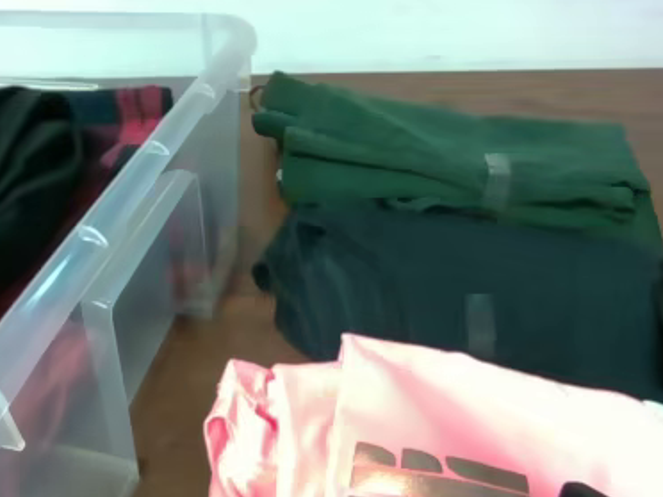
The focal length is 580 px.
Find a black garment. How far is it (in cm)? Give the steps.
Position in the image: (528, 298)
Edge pixels: (254, 269), (655, 317)
Apparent size = √((655 − 254)² + (317 − 269)²) = 404 px
True size ≈ 20.6 cm
Depth = focal length × true size / apparent size = 580 × 20.6 / 404 = 29.6 cm
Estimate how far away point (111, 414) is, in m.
0.231
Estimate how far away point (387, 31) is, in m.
0.554
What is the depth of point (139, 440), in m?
0.274
